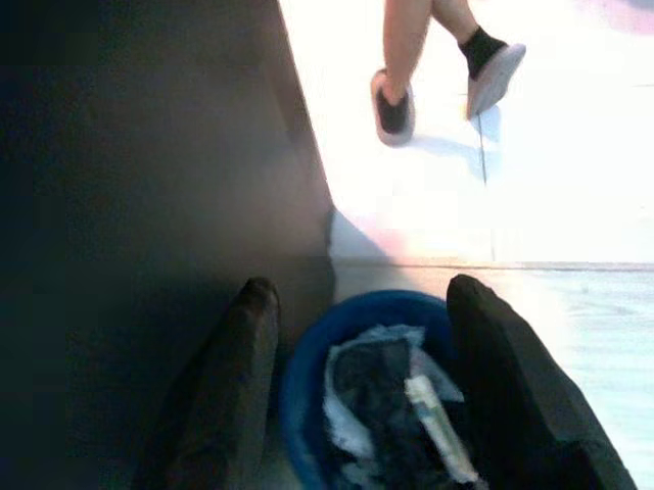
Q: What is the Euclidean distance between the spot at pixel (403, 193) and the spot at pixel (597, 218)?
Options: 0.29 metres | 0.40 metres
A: 0.40 metres
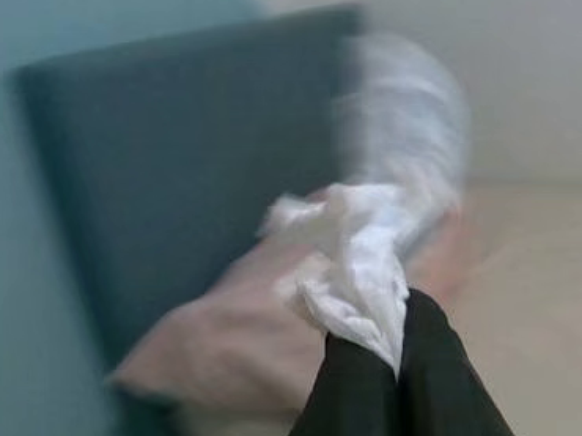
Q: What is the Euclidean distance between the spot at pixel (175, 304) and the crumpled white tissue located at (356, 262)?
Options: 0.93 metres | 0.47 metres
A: 0.93 metres
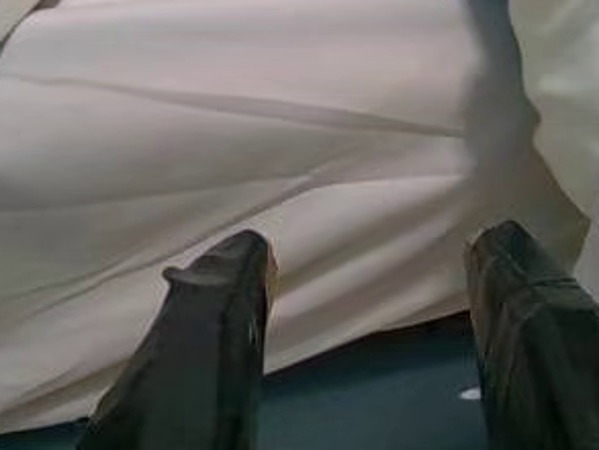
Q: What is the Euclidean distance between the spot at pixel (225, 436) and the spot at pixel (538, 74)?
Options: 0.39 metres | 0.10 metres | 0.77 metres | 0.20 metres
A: 0.20 metres
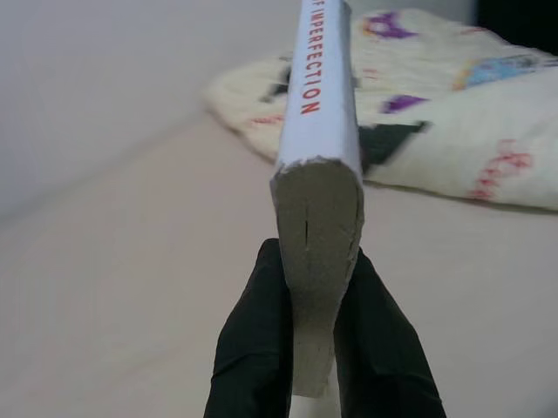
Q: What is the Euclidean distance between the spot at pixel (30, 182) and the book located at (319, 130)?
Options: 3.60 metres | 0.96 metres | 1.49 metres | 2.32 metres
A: 0.96 metres
